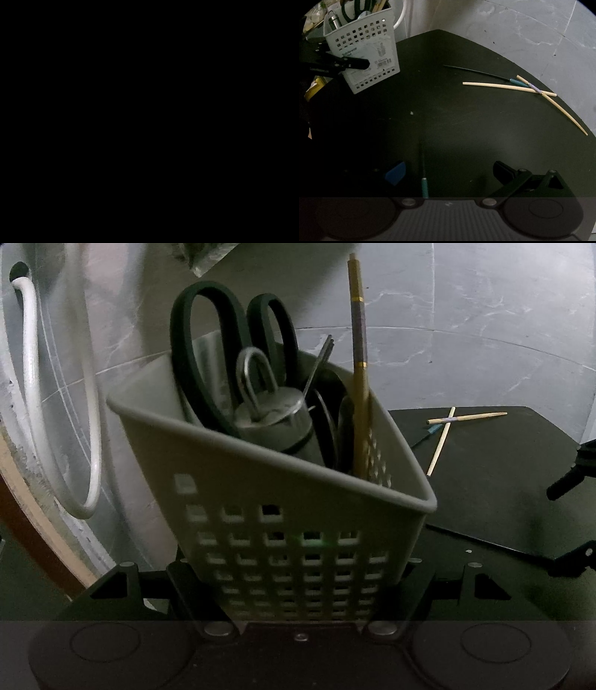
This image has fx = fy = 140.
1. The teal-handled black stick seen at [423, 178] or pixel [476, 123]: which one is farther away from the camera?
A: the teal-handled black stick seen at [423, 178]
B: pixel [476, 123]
B
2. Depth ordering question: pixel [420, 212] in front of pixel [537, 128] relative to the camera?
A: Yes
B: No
A
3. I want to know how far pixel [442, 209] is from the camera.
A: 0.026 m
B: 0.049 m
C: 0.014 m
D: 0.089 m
B
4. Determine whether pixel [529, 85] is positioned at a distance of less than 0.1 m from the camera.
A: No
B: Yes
A
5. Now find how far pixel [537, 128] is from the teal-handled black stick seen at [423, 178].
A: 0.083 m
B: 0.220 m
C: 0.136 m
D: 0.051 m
B
